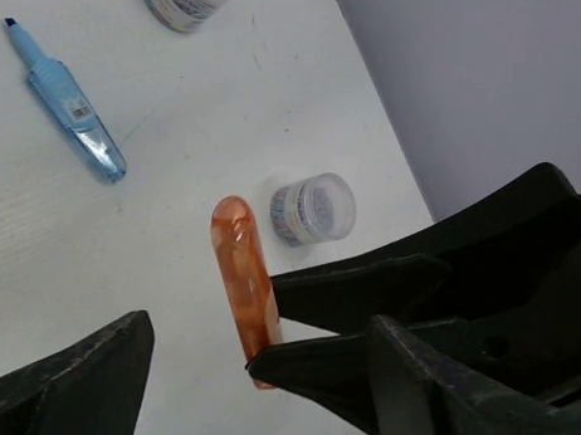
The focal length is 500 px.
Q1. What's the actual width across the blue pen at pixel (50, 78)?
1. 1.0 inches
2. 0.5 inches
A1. 1

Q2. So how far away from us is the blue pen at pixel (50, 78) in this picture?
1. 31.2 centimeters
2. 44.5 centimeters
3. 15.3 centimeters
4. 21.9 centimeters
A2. 1

